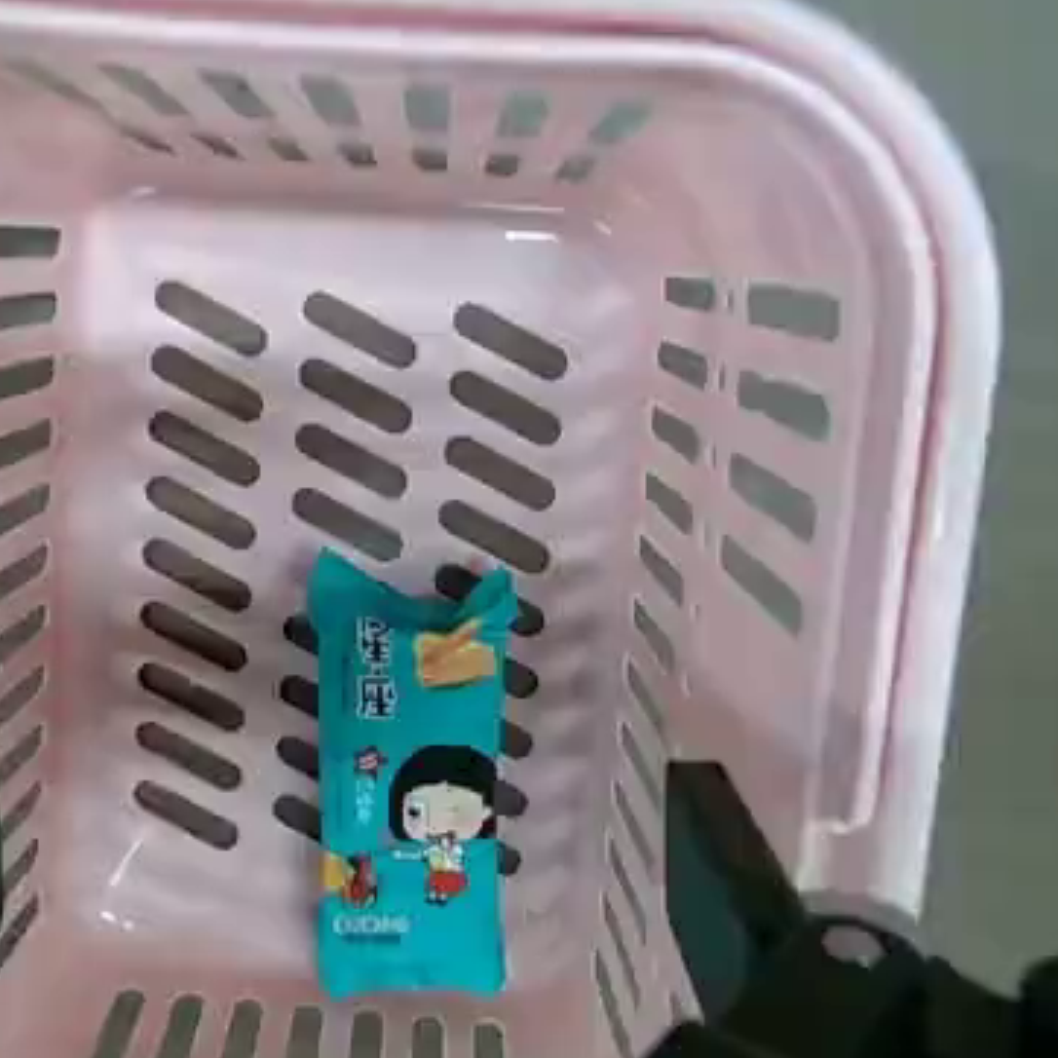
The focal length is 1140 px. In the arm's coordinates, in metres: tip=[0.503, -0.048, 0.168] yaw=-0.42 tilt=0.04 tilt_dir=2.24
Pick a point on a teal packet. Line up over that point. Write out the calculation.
Teal packet: at (410, 670)
Spot straight below the gripper: (396, 514)
Offset right in the picture ≈ 0.006 m
Offset up in the picture ≈ -0.032 m
Picture right, in the arm's axes = (cos(yaw), sin(yaw)) = (cos(-0.42), sin(-0.42)) = (0.913, -0.408)
Picture up, in the arm's axes = (-sin(yaw), cos(yaw)) = (0.408, 0.913)
Move = offset right × picture right + offset up × picture up = 0.006 × (0.913, -0.408) + (-0.032) × (0.408, 0.913) = (-0.008, -0.032) m
Target = tip + move = (0.503, -0.048) + (-0.008, -0.032) = (0.495, -0.080) m
Distance to move = √((-0.008)² + (-0.032)²) = 0.033 m
Lined up before moving (within 0.02 m)? 0.033 ≥ 0.02, so no
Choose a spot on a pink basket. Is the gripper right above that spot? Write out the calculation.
Pink basket: at (65, 282)
Spot straight below the gripper: (396, 514)
Offset right in the picture ≈ -0.085 m
Offset up in the picture ≈ 0.066 m
Picture right, in the arm's axes = (cos(yaw), sin(yaw)) = (cos(-0.42), sin(-0.42)) = (0.913, -0.408)
Picture up, in the arm's axes = (-sin(yaw), cos(yaw)) = (0.408, 0.913)
Move = offset right × picture right + offset up × picture up = -0.085 × (0.913, -0.408) + 0.066 × (0.408, 0.913) = (-0.051, 0.095) m
Target = tip + move = (0.503, -0.048) + (-0.051, 0.095) = (0.452, 0.047) m
Distance to move = √((-0.051)² + 0.095²) = 0.108 m
Lined up (within 0.02 m)? 0.108 ≥ 0.02, so no
